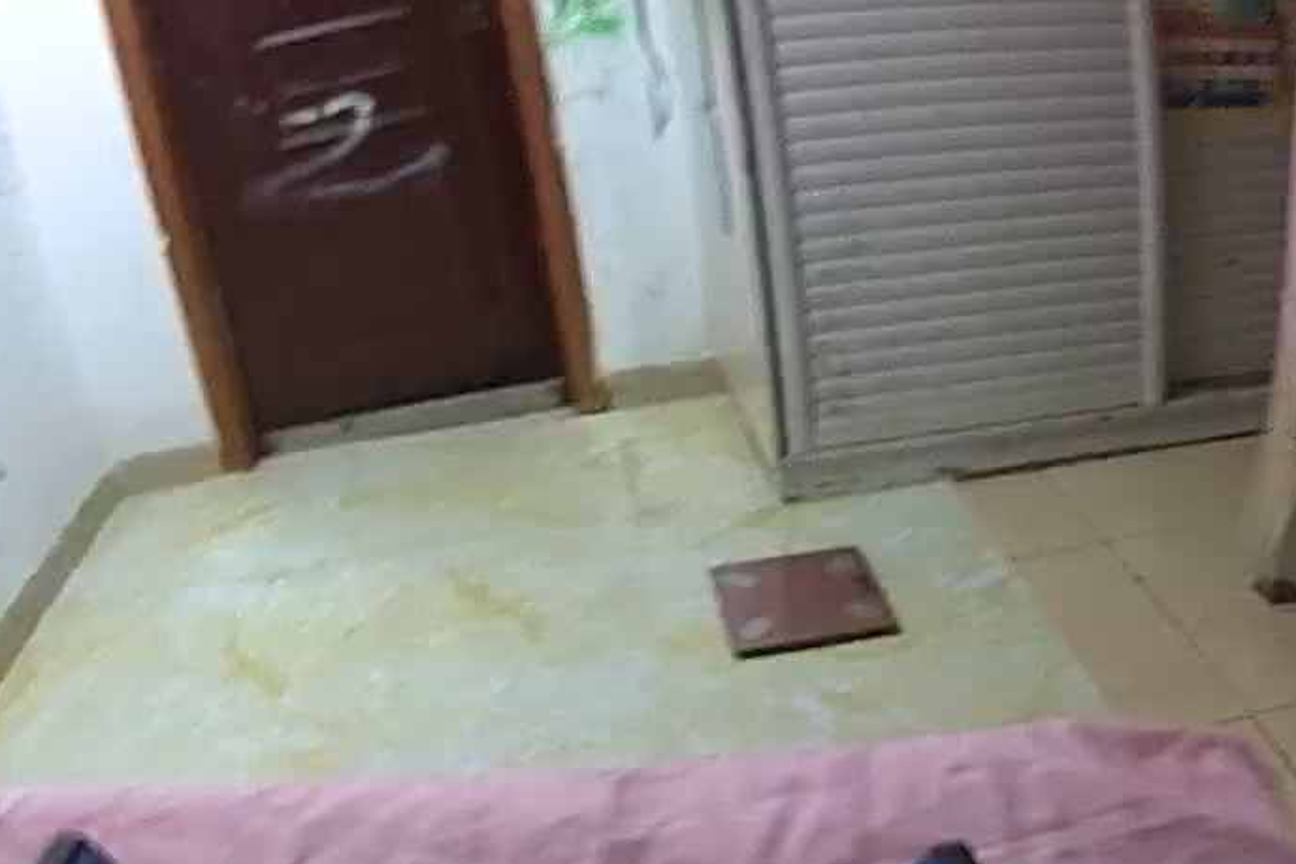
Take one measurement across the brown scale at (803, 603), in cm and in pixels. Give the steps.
Physical size ≈ 26.8 cm
Edge pixels: (718, 614), (882, 589)
Apparent size = √((882 - 718)² + (614 - 589)²) = 166 px
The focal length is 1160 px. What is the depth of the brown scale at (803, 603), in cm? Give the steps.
Distance from the camera = focal length × physical size / apparent size = 1160 × 26.8 / 166 = 187.3 cm
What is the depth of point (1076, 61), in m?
1.686
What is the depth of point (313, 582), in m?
2.149
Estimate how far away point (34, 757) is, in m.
1.789
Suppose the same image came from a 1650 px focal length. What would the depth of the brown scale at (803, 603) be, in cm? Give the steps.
Distance from the camera = focal length × physical size / apparent size = 1650 × 26.8 / 166 = 266.4 cm
